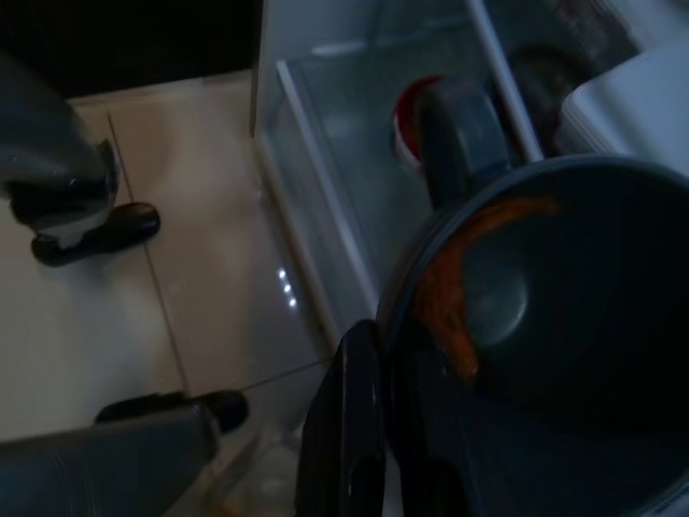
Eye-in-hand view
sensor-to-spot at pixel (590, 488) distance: 12 centimetres.
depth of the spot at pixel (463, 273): 15 centimetres.
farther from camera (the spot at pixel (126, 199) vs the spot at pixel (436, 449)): The spot at pixel (126, 199).
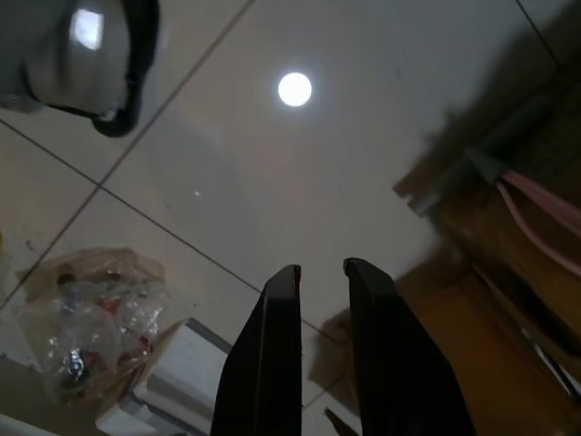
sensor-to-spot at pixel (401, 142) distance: 62 centimetres.
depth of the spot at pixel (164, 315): 69 centimetres.
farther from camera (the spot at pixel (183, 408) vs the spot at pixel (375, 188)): The spot at pixel (183, 408).
